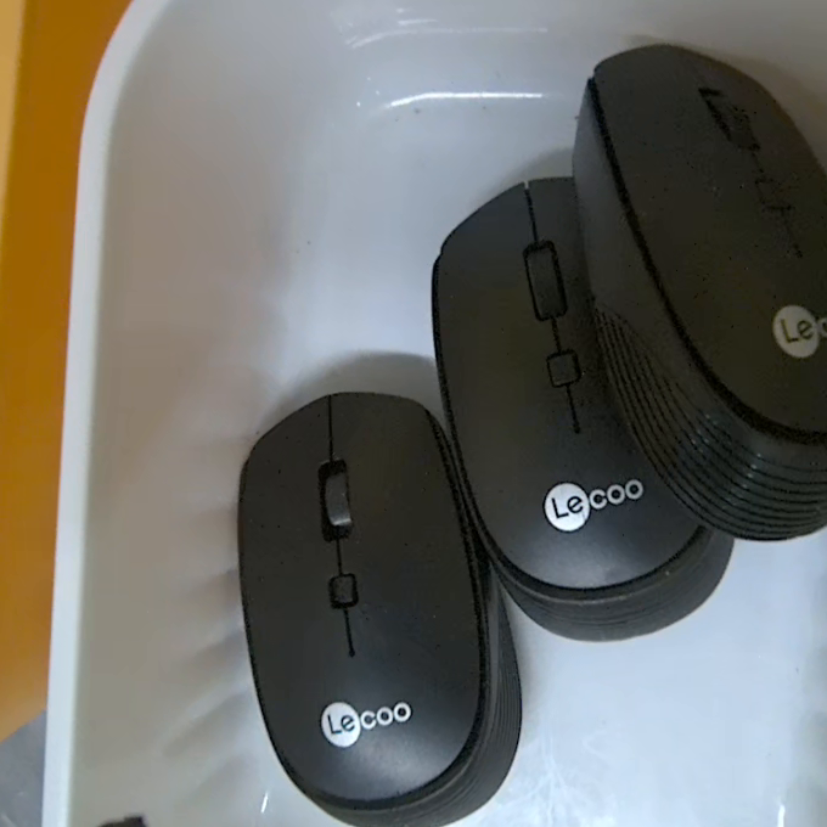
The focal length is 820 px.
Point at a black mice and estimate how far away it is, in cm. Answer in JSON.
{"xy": [605, 556], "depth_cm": 17.1}
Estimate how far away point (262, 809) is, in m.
0.219
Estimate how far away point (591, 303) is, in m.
0.175
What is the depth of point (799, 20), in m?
0.154
